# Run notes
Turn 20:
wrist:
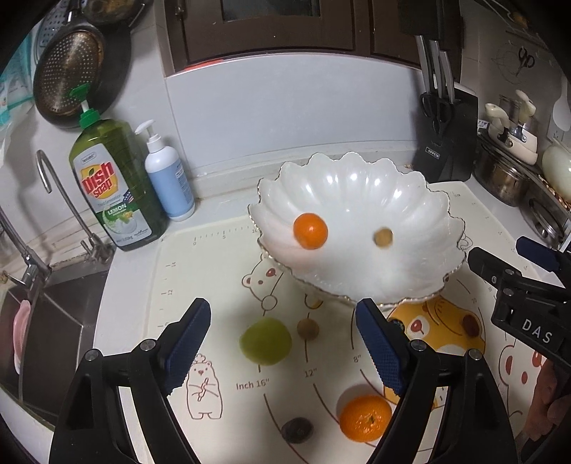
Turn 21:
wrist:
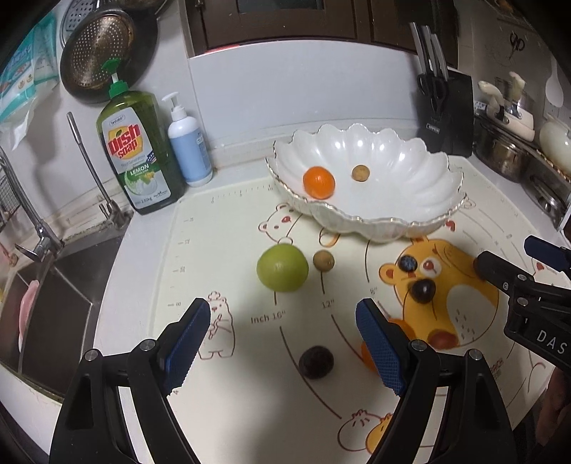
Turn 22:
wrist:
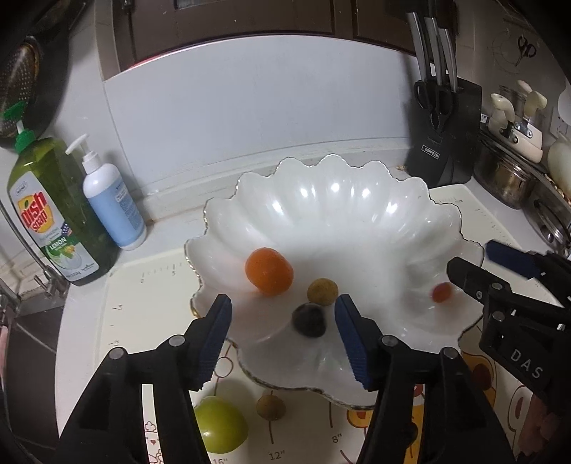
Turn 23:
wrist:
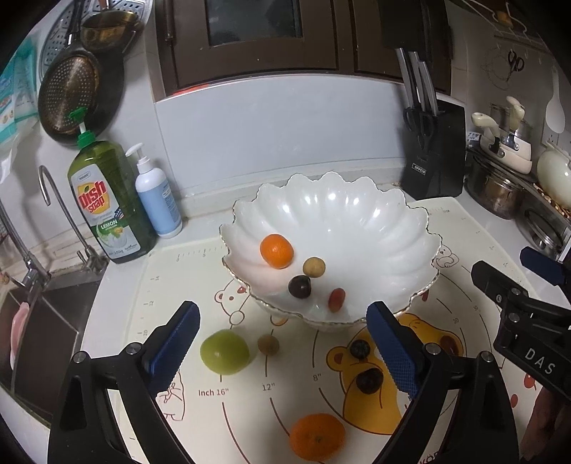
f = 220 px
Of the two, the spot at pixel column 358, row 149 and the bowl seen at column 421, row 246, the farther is the spot at pixel column 358, row 149.
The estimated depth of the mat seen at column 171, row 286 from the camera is 30 centimetres.
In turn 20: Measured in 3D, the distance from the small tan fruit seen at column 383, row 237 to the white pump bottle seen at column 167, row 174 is 34 centimetres.
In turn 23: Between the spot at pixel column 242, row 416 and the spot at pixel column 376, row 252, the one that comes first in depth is the spot at pixel column 242, row 416.
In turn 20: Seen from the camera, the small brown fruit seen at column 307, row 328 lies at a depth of 21 centimetres.
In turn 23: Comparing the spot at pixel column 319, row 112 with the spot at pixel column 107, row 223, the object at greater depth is the spot at pixel column 319, row 112.
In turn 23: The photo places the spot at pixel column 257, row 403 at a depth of 17 centimetres.
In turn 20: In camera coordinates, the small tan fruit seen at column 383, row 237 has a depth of 29 centimetres.
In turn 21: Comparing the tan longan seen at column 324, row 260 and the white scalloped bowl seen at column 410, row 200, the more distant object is the white scalloped bowl.
